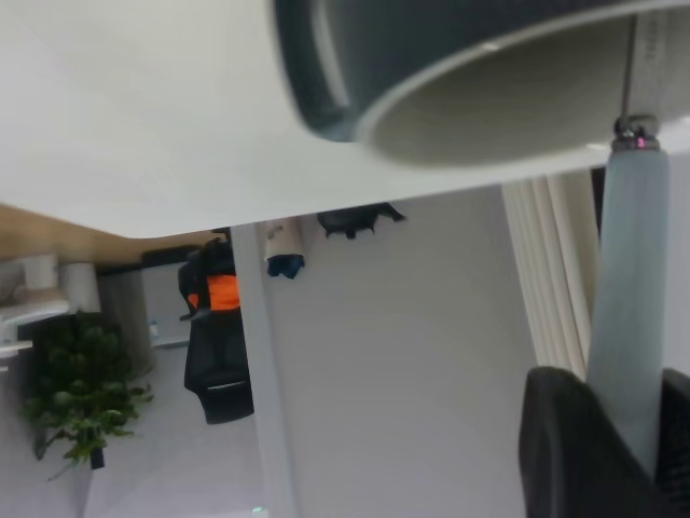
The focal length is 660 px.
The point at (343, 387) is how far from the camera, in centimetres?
Looks like 158.3 cm.
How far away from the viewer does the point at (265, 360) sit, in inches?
Maybe 63.5 in.
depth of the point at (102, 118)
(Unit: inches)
14.6 in.
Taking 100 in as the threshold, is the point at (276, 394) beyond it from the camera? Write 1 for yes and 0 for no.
0
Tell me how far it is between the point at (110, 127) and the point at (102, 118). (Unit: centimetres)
It comes to 1.4 cm.
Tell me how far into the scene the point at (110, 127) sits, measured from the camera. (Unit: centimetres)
Approximately 38.4 cm.
